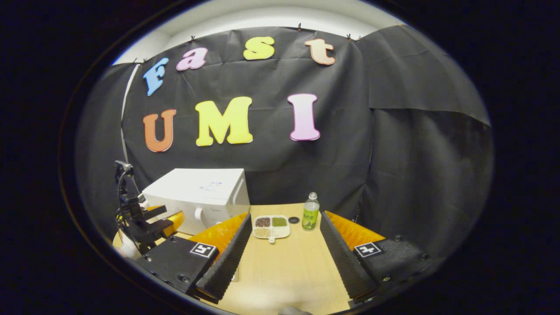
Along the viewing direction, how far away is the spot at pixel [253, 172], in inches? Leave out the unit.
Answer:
32.6
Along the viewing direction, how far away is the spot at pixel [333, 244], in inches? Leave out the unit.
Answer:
3.6
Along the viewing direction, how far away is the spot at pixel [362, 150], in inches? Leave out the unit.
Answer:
31.7
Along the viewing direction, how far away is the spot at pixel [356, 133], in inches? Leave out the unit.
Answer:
30.6
